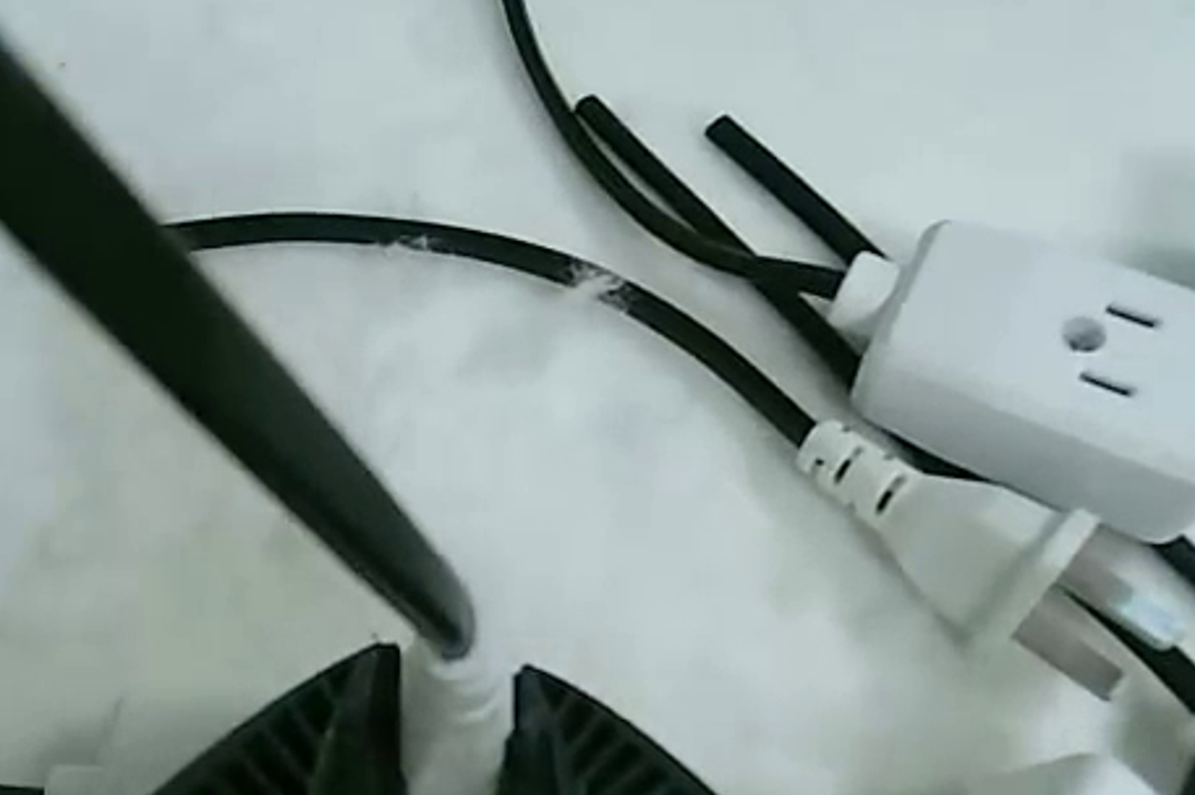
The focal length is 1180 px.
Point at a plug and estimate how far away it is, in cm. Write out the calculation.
Pixel: (1096, 385)
Endpoints: (1008, 483), (1084, 258)
Apparent size = √((1084 - 1008)² + (483 - 258)²) = 237 px
True size ≈ 3.3 cm
Distance = focal length · true size / apparent size = 1180 · 3.3 / 237 = 16.4 cm
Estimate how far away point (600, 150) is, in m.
0.20
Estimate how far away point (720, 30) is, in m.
0.21
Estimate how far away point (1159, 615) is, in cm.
15.0
